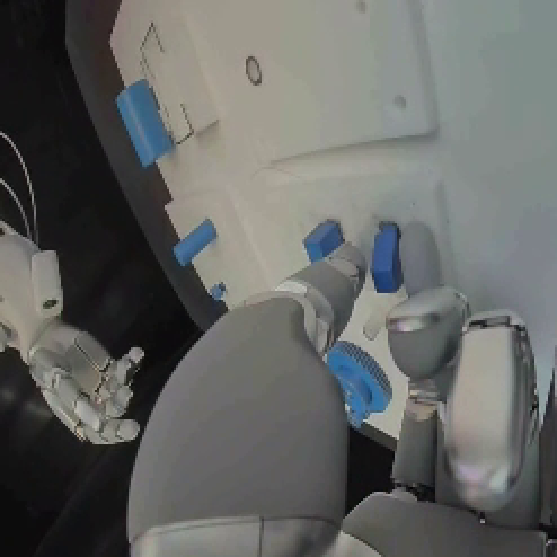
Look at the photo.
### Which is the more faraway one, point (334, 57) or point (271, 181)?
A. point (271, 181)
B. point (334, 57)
A.

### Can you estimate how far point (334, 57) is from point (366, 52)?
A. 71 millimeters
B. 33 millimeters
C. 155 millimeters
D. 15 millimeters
D.

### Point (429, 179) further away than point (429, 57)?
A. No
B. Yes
B.

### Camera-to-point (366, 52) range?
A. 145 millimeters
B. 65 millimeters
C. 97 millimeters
C.

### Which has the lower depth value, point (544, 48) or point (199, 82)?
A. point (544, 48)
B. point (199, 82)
A.

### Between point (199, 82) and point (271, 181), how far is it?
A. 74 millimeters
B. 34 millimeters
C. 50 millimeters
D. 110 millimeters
A.

